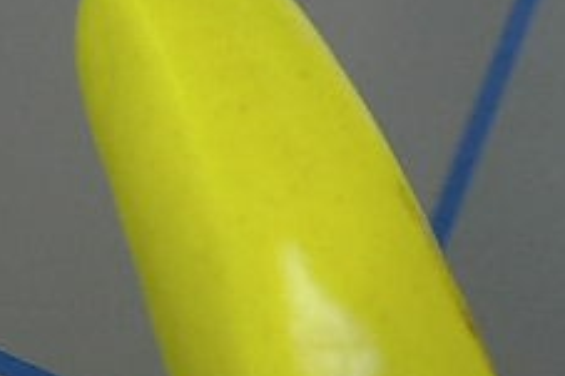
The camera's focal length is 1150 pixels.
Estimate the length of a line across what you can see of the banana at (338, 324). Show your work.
Physical span ≈ 4.0 cm
Edges: (171, 372), (456, 291)
Apparent span = √((456 - 171)² + (372 - 291)²) = 296 px
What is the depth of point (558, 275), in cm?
48.0
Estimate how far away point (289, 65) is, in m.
0.17
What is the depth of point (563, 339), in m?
0.47
